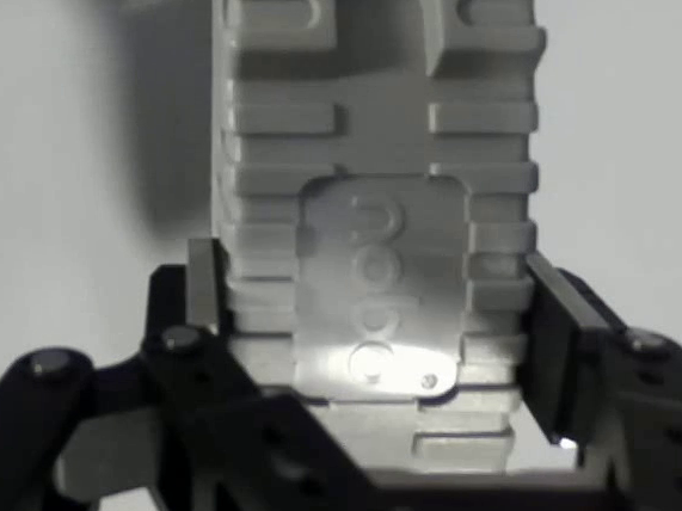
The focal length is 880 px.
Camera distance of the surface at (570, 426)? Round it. approx. 15 centimeters
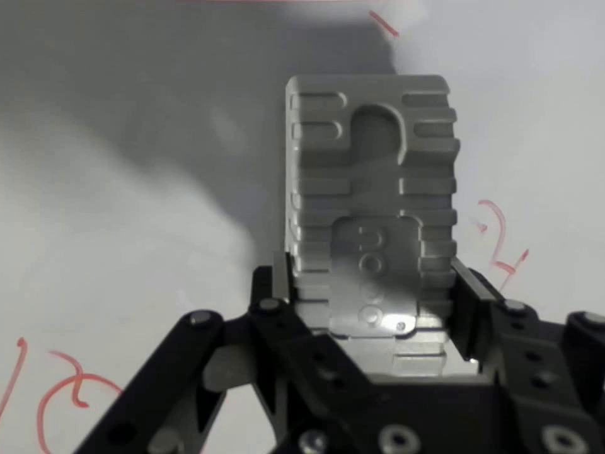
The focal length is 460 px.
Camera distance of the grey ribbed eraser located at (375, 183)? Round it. approx. 14 centimeters
